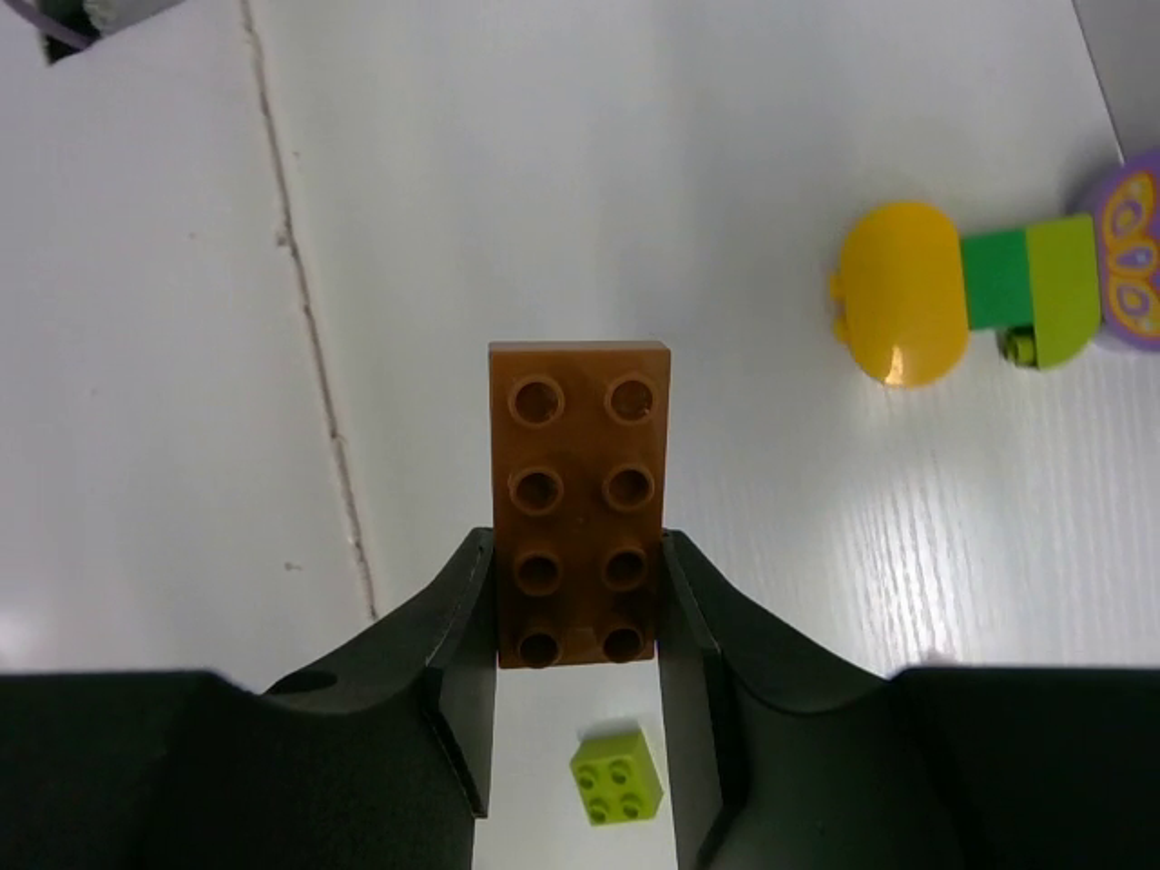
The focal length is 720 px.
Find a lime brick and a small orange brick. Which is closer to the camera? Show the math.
Lime brick: pixel (613, 771), depth ~ 31.4 cm
Small orange brick: pixel (577, 406), depth ~ 12.4 cm
Compare the depths: 12.4 < 31.4
Answer: small orange brick
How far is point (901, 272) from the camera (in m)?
0.24
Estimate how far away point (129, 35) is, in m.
0.36
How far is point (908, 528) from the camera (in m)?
0.28
